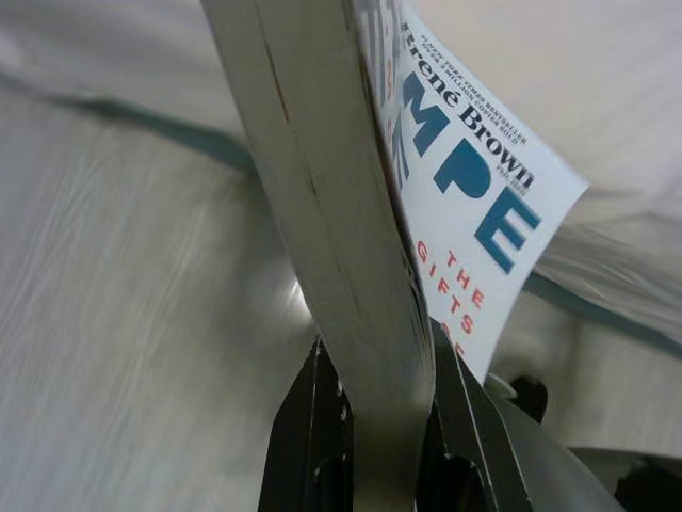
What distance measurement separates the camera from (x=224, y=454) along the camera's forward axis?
0.65m

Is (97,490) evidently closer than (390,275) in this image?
No

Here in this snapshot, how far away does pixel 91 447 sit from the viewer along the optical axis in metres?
0.63

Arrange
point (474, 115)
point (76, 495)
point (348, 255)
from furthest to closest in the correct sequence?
point (76, 495) → point (474, 115) → point (348, 255)

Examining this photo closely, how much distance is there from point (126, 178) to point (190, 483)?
46.4cm

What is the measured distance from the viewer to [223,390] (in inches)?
25.65

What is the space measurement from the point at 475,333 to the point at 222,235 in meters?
0.56

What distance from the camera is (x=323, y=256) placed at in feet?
0.20

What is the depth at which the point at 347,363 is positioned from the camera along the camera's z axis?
0.216ft

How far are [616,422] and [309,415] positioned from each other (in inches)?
31.02

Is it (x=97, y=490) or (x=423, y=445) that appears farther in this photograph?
(x=97, y=490)

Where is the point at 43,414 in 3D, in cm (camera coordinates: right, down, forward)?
(-43.5, 23.2, 62.4)

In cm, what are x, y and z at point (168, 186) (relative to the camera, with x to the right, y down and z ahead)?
(-26.3, -10.2, 65.0)

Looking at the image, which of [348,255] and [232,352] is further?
[232,352]

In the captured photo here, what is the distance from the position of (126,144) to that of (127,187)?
0.06 meters

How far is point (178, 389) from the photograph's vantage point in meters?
0.65

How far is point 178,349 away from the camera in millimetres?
650

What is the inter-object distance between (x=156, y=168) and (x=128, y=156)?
44mm

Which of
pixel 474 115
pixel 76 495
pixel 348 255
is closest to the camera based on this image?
pixel 348 255

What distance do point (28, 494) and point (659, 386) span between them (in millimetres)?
960

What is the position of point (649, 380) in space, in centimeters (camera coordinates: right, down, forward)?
(48.4, 20.0, 68.2)

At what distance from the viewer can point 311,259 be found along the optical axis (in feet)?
0.20

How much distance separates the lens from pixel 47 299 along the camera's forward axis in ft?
2.10
